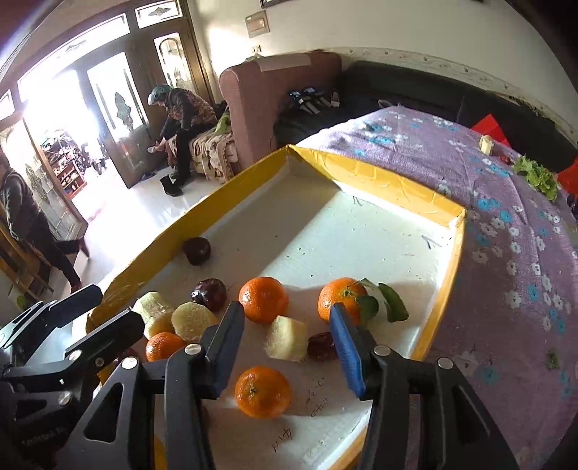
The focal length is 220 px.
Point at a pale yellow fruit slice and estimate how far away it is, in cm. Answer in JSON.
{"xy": [285, 341], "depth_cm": 13.0}
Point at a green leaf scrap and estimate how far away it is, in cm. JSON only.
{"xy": [396, 312], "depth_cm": 14.1}
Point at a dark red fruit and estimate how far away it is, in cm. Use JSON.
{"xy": [320, 348], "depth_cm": 13.3}
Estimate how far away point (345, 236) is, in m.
0.208
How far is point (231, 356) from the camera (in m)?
0.085
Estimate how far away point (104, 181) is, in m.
2.587
